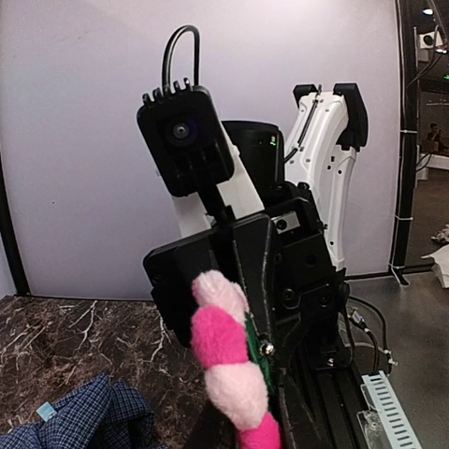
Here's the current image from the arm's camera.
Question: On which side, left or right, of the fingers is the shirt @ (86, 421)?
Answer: left

